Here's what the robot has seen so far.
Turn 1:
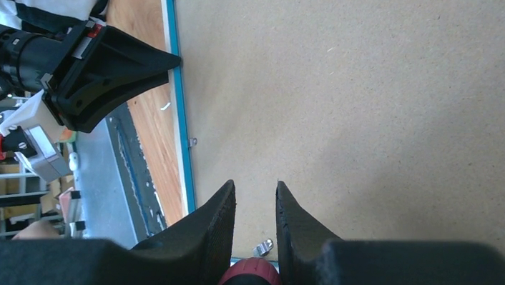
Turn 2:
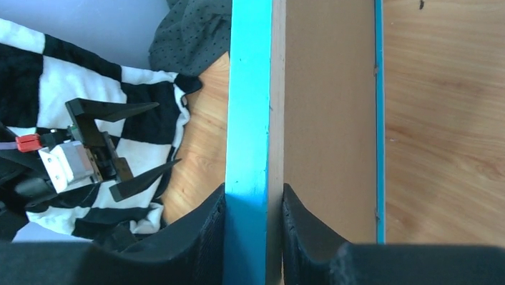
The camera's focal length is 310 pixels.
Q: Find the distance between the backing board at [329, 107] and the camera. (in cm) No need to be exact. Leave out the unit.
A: 20
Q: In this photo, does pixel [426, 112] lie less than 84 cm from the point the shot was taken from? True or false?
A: true
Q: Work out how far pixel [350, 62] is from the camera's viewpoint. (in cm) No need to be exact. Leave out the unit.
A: 25
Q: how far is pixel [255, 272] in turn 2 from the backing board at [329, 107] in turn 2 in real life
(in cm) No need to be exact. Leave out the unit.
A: 12
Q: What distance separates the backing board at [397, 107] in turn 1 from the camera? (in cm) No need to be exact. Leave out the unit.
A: 15
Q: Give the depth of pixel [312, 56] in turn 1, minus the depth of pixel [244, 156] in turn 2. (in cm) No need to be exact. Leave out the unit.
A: 8
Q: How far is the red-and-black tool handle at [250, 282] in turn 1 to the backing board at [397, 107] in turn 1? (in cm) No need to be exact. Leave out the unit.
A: 11
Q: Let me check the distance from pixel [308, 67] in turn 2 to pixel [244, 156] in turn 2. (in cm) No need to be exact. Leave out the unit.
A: 8
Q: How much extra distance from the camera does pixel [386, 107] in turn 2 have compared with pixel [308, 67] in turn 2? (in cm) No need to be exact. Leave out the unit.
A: 24
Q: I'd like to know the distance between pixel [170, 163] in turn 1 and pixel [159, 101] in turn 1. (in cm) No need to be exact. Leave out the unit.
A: 9
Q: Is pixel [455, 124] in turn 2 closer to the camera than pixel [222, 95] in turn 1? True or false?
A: false
